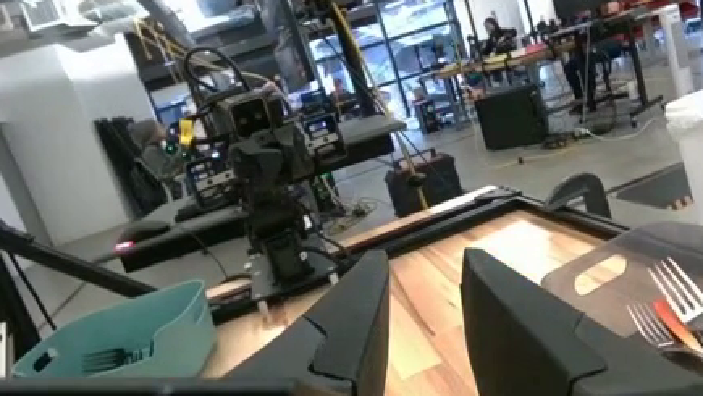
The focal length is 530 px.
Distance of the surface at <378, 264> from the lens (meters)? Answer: 0.097
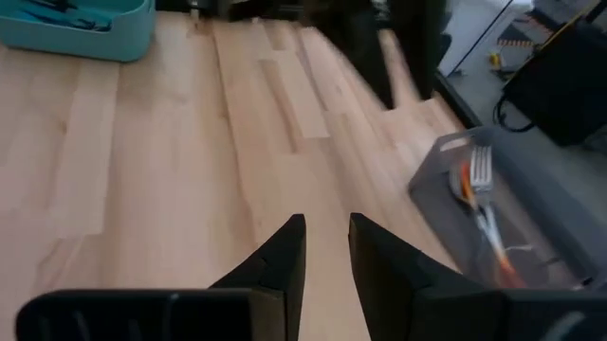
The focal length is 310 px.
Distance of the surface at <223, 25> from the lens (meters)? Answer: 0.541
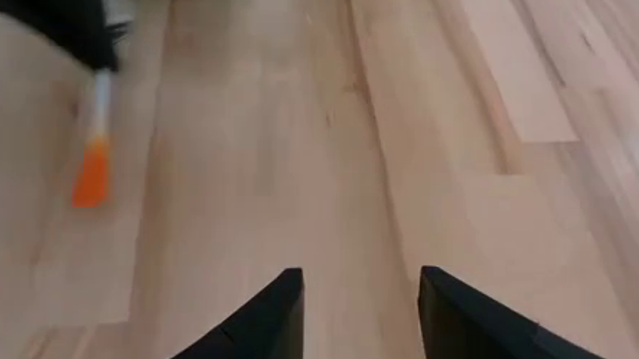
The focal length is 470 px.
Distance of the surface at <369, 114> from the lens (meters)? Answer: 0.306
